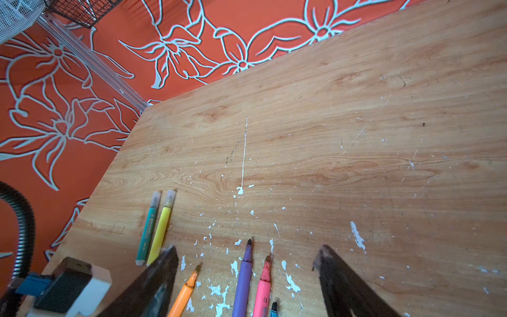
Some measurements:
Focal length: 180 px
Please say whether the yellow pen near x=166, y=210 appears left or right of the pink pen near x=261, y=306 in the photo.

left

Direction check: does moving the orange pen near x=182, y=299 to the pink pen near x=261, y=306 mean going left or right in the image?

right

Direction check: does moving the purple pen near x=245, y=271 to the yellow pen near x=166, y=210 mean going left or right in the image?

left

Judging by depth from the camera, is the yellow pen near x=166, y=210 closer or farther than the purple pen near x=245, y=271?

farther

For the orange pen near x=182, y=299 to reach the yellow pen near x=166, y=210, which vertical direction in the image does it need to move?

up

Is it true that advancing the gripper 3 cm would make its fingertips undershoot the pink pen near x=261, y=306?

Yep

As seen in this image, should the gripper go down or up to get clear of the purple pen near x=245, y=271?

up

